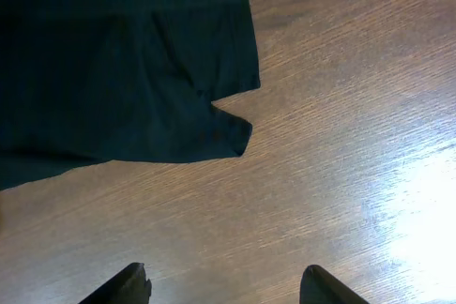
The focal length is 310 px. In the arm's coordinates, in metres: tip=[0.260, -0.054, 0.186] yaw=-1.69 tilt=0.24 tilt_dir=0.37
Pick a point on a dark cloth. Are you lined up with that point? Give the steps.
Dark cloth: pixel (67, 88)
Where the gripper would land: (248, 160)
Gap right in the picture ≈ -0.173 m
Gap up in the picture ≈ 0.066 m
Picture right, in the arm's axes = (cos(yaw), sin(yaw)) = (cos(-1.69), sin(-1.69)) = (-0.119, -0.993)
Picture up, in the arm's axes = (-sin(yaw), cos(yaw)) = (0.993, -0.119)
Move = gap right × picture right + gap up × picture up = -0.173 × (-0.119, -0.993) + 0.066 × (0.993, -0.119) = (0.086, 0.164) m
Goal = tip + move = (0.260, -0.054) + (0.086, 0.164) = (0.346, 0.110) m
Distance to move = √(0.086² + 0.164²) = 0.185 m
Lined up (within 0.02 m)? 0.185 ≥ 0.02, so no
